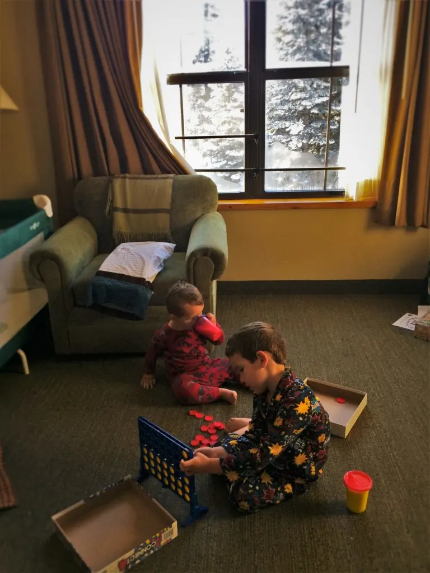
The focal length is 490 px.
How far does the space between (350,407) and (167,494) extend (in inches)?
34.3

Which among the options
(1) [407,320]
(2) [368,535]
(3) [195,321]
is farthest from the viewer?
(1) [407,320]

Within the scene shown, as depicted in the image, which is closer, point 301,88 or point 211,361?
point 211,361

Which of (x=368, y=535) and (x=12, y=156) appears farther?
(x=12, y=156)

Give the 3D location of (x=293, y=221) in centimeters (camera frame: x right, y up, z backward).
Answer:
(53, 44, -329)

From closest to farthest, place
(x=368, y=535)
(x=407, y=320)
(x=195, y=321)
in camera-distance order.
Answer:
(x=368, y=535)
(x=195, y=321)
(x=407, y=320)

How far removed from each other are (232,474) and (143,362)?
1062 millimetres

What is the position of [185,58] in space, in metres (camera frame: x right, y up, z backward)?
(-0.19, 1.46, -3.13)

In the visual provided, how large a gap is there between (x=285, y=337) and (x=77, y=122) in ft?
6.05

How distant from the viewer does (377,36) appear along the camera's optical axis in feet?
9.53

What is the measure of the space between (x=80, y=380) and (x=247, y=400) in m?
0.84

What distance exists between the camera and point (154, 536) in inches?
57.3

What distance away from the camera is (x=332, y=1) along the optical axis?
297 cm

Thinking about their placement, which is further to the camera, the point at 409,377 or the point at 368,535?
the point at 409,377

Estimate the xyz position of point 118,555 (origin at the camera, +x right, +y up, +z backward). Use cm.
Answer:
(-29, -80, -146)

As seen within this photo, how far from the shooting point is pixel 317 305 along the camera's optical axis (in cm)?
319

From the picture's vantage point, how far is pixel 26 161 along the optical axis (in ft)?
10.7

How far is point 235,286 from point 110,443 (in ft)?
5.59

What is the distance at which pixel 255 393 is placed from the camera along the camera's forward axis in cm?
152

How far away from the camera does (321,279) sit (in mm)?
3402

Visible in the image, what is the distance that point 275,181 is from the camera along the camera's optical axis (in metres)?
3.37

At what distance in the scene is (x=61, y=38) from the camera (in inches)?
115

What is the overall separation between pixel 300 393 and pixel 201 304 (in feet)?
2.69
